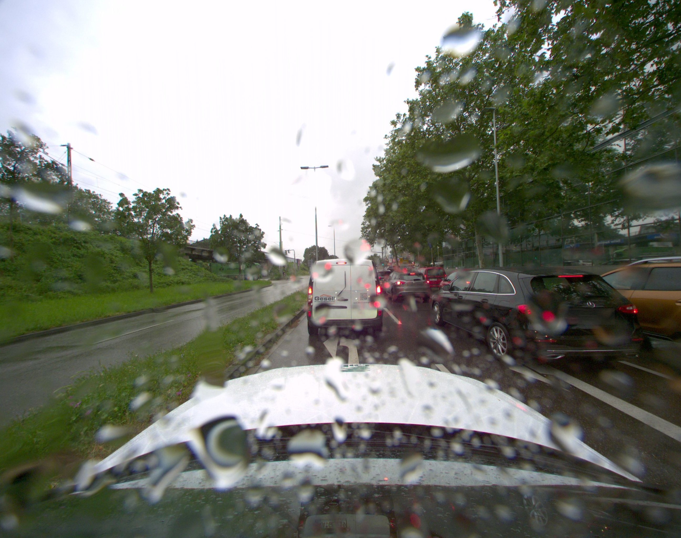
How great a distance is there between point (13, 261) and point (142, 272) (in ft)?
28.0

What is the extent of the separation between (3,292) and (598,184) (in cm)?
2536

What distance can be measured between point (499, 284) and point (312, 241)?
376cm

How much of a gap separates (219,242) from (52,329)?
24.0m

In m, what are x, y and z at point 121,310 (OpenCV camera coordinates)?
(-10.02, 1.92, 11.41)

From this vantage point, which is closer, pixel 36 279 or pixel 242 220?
pixel 36 279

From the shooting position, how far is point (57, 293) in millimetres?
14684

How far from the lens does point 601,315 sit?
3562 millimetres

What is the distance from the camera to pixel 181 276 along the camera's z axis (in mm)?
27627

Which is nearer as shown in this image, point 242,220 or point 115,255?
point 115,255

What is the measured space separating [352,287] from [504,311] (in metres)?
2.83

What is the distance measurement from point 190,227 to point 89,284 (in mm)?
7607

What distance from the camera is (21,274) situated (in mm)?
15163

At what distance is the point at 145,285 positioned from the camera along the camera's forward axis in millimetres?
20662

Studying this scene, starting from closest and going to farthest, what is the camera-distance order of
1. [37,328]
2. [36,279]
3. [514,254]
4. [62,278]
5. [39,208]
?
[37,328], [36,279], [62,278], [514,254], [39,208]

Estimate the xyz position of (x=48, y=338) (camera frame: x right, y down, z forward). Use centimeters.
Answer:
(-955, 225, 820)

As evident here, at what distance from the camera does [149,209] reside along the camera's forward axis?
1634 centimetres

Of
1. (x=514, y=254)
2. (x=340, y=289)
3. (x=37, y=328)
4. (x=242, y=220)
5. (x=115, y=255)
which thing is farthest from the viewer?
(x=514, y=254)

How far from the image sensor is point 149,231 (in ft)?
53.8

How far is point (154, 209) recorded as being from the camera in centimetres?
1643

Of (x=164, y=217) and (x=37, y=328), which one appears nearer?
(x=37, y=328)

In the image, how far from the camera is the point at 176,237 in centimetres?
1765

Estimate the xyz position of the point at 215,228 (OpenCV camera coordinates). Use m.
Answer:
(-16.02, -4.74, 31.54)
